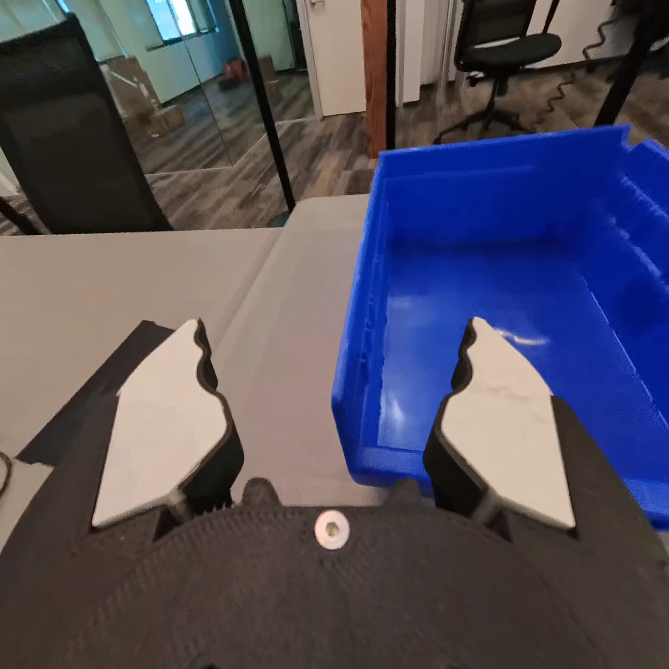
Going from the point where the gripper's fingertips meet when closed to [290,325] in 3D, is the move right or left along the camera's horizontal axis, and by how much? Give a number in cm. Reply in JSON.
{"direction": "left", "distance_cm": 4.6}

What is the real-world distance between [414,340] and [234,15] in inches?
60.27

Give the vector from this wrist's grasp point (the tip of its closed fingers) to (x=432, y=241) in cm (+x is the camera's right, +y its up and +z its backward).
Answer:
(12.0, 10.3, -20.1)

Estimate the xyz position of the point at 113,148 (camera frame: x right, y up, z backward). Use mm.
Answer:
(-533, 447, -676)

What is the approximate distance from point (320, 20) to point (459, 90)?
1.669 metres

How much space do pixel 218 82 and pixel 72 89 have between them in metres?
5.480

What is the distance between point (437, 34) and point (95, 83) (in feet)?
12.707

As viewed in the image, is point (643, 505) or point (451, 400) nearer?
point (451, 400)

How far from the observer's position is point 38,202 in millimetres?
813

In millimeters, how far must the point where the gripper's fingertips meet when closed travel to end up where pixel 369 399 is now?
70

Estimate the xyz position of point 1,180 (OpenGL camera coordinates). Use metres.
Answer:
(-3.755, 1.741, -3.169)

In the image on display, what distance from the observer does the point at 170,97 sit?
445.2 centimetres

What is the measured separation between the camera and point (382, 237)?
0.260 meters

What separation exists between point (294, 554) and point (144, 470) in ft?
0.128

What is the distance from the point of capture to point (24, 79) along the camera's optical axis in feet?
2.139

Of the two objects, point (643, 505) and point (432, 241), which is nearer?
point (643, 505)

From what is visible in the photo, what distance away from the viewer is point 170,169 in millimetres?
2979

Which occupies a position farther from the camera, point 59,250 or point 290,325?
point 59,250

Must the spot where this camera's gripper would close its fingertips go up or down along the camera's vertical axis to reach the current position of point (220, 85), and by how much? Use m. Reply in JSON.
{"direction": "up", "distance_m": 4.095}

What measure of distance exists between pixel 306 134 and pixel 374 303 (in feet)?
11.857

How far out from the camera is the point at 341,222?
41.1 centimetres

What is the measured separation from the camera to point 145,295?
44.5 centimetres

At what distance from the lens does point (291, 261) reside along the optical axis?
1.212ft

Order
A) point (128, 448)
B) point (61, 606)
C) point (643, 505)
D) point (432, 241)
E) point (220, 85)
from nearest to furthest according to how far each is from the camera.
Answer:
point (61, 606) → point (128, 448) → point (643, 505) → point (432, 241) → point (220, 85)

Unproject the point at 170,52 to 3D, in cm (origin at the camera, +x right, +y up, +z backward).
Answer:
(-243.1, 416.8, -415.3)

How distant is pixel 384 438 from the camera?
20.6 cm

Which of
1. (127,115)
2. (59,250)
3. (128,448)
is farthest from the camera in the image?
(127,115)
